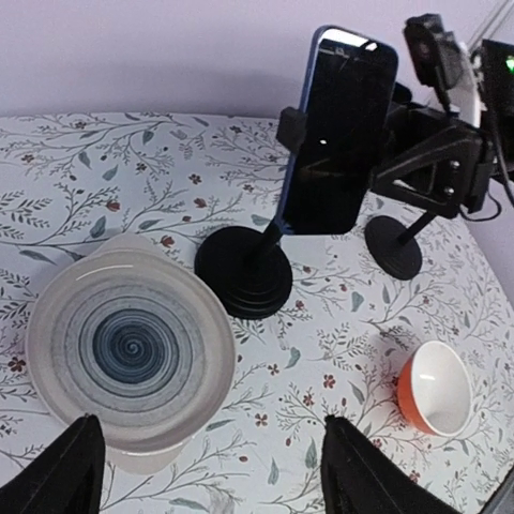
The phone seen at (348,88) lies to the gripper's right.
Distance from the claw tips to the swirl-patterned plate seen at (130,337) is estimated at 23.4 cm.
The gripper's vertical error to the phone seen at (348,88), expressed in its own frame, is 9.3 cm up.
The remaining forward travel before the fingers are even with the phone seen at (348,88) is 17.0 cm.
